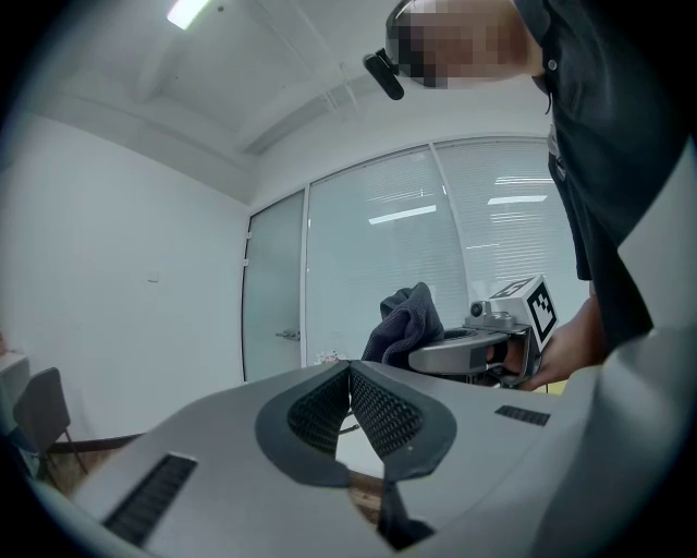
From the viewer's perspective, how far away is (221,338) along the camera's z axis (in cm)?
140.7

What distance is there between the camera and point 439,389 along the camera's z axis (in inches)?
2.33

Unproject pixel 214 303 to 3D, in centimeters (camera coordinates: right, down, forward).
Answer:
(-135.8, 23.4, 139.4)

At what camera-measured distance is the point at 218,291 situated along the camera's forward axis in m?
1.450

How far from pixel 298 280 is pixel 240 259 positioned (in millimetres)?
980

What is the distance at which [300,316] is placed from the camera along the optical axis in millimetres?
1222

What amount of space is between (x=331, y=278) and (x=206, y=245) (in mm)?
1391

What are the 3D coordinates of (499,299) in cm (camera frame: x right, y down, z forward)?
(18.6, 2.3, 15.9)

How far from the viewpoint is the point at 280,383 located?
0.070 m

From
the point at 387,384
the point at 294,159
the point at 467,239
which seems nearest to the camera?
the point at 387,384

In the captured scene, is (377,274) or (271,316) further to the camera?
(271,316)

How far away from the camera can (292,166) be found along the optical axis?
1.600 metres

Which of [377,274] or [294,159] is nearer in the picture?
[377,274]

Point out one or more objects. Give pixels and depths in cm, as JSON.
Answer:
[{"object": "cloth", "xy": [403, 320], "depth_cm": 12.4}]

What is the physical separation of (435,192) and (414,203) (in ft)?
0.509

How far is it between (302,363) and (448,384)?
51.60 inches

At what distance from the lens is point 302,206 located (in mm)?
1418

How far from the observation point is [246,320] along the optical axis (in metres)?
1.589
